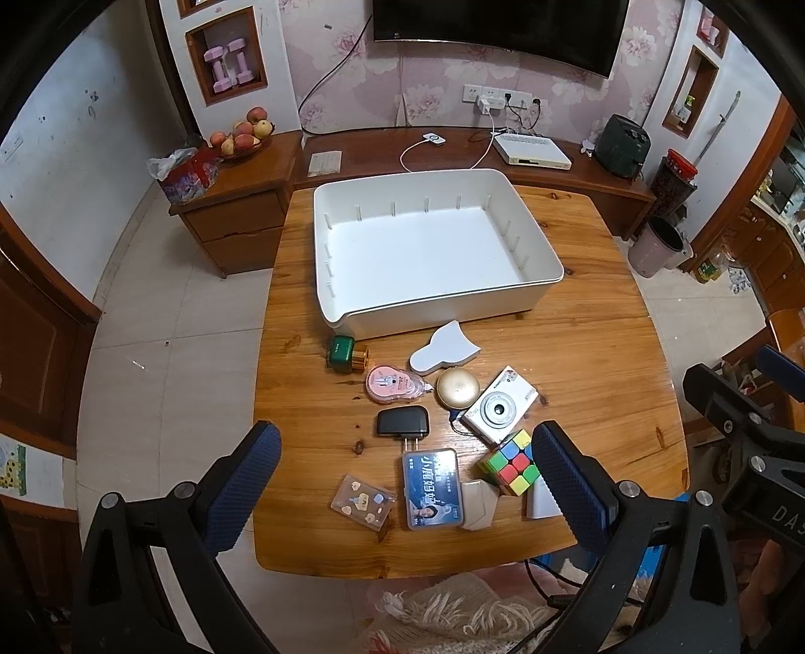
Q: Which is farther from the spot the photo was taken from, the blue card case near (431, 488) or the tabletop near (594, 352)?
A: That's the tabletop.
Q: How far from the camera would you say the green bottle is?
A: 40.7 centimetres from the camera.
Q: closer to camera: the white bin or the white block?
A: The white block is closer.
